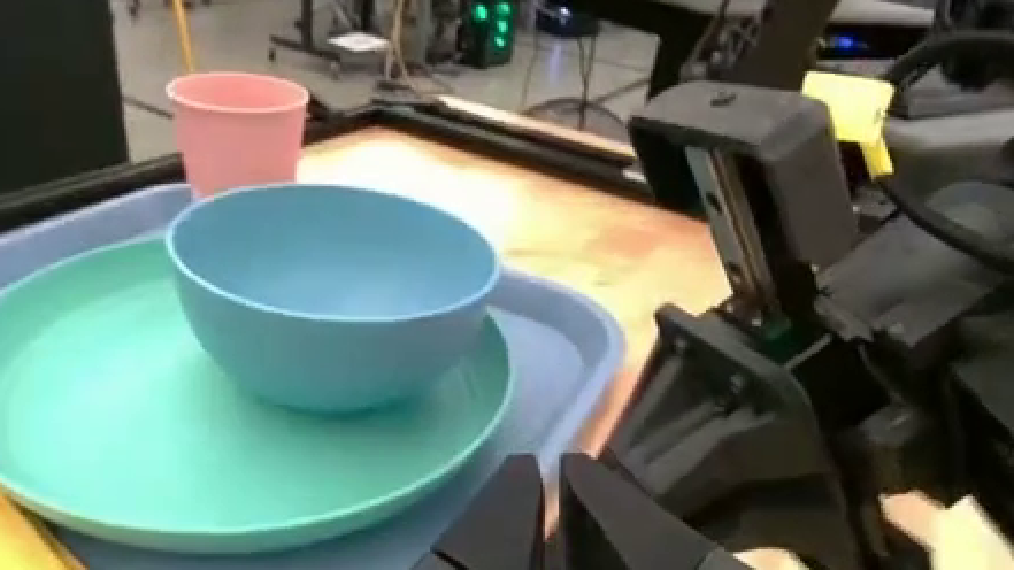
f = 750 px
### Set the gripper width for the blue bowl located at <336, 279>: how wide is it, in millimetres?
Approximately 126 mm.

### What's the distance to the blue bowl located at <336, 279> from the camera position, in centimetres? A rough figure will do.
Approximately 40 cm.

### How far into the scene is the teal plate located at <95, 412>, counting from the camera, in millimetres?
About 333 mm from the camera.

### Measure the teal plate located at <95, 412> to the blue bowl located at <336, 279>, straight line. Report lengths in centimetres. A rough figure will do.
Somewhere around 14 cm.

